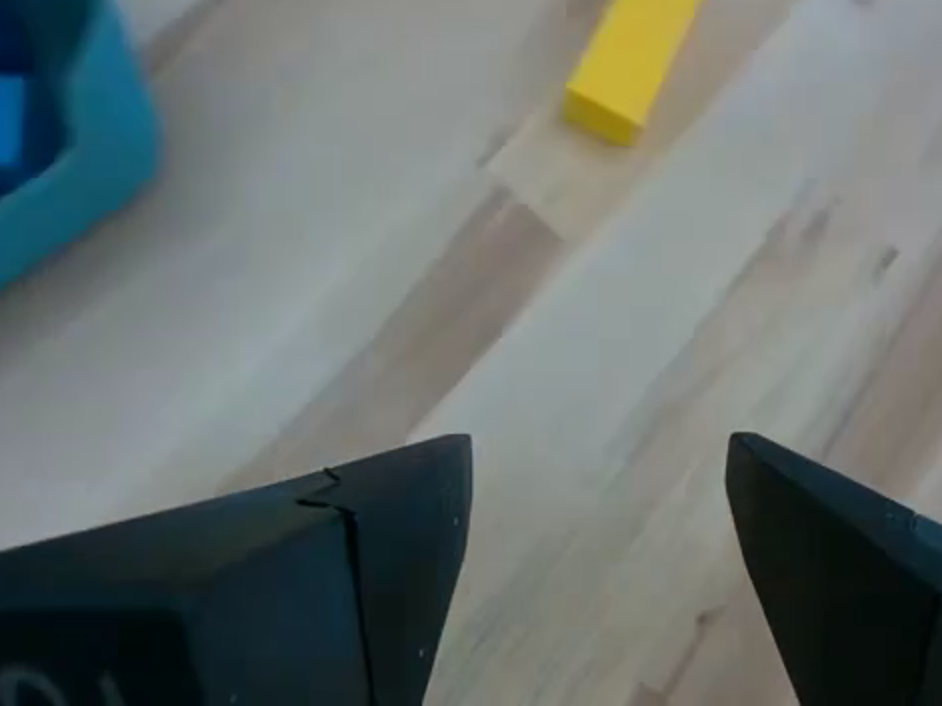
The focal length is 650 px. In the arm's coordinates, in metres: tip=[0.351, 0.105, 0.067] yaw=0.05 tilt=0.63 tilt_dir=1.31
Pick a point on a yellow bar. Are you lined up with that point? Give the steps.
Yellow bar: pixel (635, 59)
Going straight down, the gripper lands at: (522, 484)
Offset right in the picture ≈ 0.031 m
Offset up in the picture ≈ 0.127 m
Picture right, in the arm's axes = (cos(yaw), sin(yaw)) = (cos(0.05), sin(0.05)) = (0.999, 0.050)
Picture up, in the arm's axes = (-sin(yaw), cos(yaw)) = (-0.050, 0.999)
Move = offset right * picture right + offset up * picture up = 0.031 * (0.999, 0.050) + 0.127 * (-0.050, 0.999) = (0.025, 0.128) m
Target = tip + move = (0.351, 0.105) + (0.025, 0.128) = (0.376, 0.233) m
Length of the move = sqrt(0.025^2 + 0.128^2) = 0.130 m
Lined up (within 0.02 m)? 0.130 >= 0.02, so no
